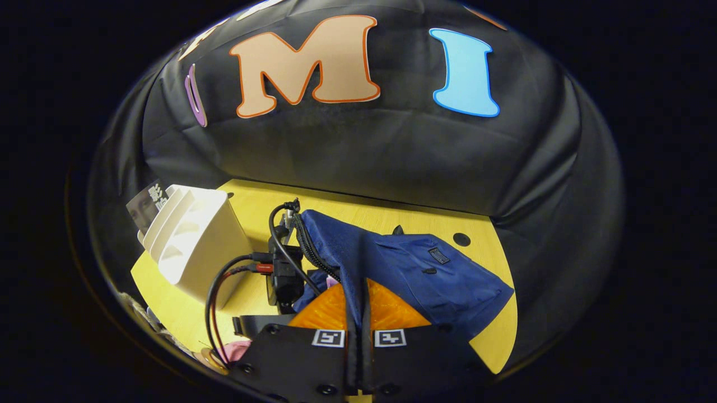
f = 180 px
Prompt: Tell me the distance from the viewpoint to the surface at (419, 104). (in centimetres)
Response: 32.0 centimetres

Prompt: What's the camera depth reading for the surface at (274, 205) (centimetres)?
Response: 57.6 centimetres

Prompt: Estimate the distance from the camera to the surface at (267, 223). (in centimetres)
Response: 49.6 centimetres

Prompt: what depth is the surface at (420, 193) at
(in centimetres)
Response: 49.5 centimetres

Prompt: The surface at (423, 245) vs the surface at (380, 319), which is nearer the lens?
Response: The surface at (380, 319)

